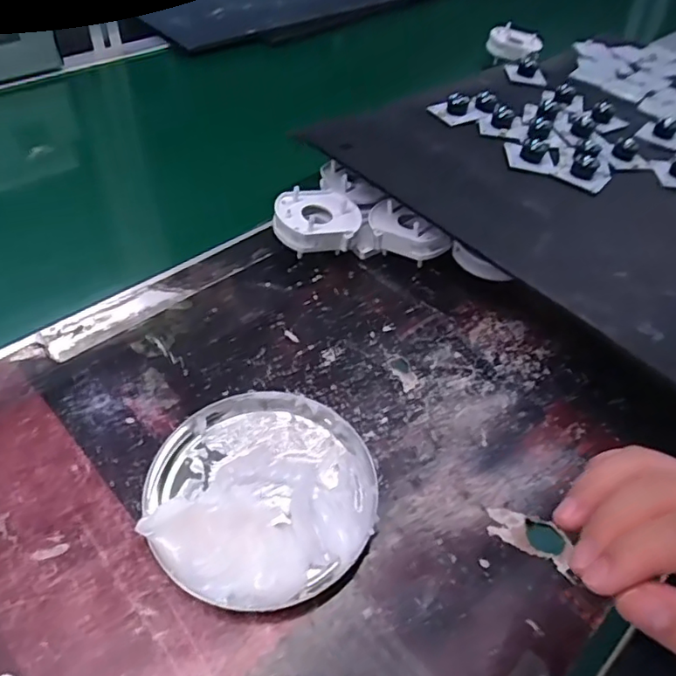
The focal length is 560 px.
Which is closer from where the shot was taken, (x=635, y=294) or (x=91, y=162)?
(x=635, y=294)

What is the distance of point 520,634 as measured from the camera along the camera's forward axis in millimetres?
286

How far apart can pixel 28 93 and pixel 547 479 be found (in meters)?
0.725

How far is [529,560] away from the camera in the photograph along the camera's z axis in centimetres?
31.2

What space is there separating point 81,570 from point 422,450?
204 millimetres

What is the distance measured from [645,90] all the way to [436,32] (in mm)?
315

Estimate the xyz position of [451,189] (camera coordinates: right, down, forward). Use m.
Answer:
(0.091, -0.120, 0.448)

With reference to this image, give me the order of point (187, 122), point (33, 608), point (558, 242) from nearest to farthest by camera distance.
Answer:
point (33, 608)
point (558, 242)
point (187, 122)

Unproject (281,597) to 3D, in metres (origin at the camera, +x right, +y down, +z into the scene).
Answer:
(-0.028, 0.130, 0.279)

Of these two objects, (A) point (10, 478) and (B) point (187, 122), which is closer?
(A) point (10, 478)

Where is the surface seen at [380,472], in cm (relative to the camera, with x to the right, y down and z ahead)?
(2.6, 8.3, 34.1)

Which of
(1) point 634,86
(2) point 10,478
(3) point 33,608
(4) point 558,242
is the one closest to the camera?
(3) point 33,608

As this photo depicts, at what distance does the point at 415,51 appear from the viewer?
85.5 centimetres

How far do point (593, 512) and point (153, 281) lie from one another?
1.150 feet

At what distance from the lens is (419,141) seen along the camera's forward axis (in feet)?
1.688

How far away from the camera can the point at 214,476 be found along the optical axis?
1.090 feet

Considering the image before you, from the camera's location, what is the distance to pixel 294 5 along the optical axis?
792 millimetres

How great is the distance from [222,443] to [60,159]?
632 millimetres

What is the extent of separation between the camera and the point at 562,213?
45.1cm

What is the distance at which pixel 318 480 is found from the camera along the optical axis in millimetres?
331

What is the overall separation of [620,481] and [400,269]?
28.1 cm

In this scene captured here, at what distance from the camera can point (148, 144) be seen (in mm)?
878

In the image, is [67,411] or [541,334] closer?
[67,411]
